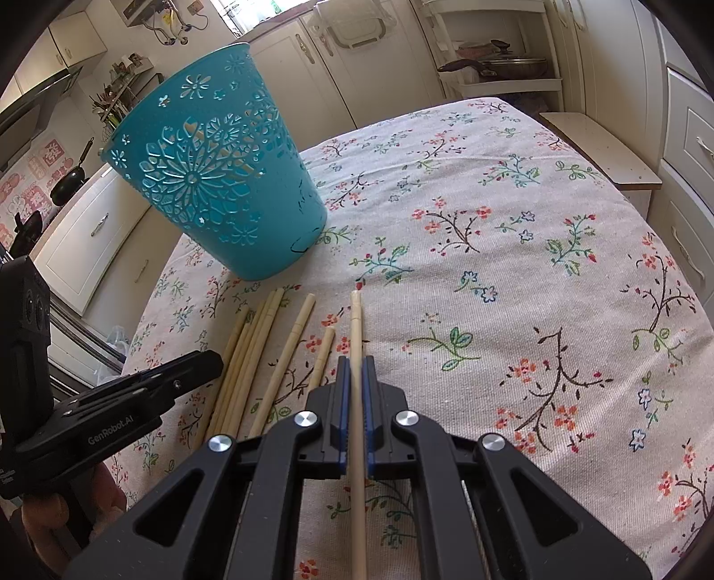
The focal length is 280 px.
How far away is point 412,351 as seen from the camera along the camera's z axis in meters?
0.127

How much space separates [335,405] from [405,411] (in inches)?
0.92

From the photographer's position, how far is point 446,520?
1.64 inches

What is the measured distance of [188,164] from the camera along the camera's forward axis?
0.120m

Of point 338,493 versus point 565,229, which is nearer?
point 338,493

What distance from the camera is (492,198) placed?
0.162 metres

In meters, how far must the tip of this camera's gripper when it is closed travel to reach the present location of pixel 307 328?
0.049

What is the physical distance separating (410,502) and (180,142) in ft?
0.669

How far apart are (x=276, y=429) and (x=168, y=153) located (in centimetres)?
14.9

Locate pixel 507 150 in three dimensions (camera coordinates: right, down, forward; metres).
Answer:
(0.129, -0.127, 0.184)

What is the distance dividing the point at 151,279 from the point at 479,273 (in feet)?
4.834

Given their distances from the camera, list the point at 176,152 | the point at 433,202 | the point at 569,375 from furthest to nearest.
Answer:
the point at 433,202
the point at 176,152
the point at 569,375

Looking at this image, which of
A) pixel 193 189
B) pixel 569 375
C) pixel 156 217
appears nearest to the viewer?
pixel 569 375

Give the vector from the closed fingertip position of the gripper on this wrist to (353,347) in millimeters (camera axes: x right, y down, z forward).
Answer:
(-3, -12, 6)

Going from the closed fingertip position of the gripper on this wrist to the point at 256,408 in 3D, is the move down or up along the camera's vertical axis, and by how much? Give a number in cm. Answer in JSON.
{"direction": "down", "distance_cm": 2.7}

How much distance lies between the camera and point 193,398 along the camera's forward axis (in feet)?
0.544

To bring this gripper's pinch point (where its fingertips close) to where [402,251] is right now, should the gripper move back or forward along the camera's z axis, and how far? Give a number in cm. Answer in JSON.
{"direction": "forward", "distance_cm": 3.7}

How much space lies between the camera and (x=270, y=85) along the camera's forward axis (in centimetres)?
76.7

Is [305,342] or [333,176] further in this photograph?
[333,176]

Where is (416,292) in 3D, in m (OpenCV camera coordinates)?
(0.032, -0.004, 0.146)

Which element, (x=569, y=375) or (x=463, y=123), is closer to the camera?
(x=569, y=375)

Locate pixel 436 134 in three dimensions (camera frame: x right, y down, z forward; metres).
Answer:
(0.082, -0.170, 0.240)

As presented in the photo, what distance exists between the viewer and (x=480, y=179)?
0.178m

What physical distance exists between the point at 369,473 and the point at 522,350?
0.083 m

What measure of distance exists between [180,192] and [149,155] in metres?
0.033

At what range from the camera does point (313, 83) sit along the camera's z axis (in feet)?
2.526

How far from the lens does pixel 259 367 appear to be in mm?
159
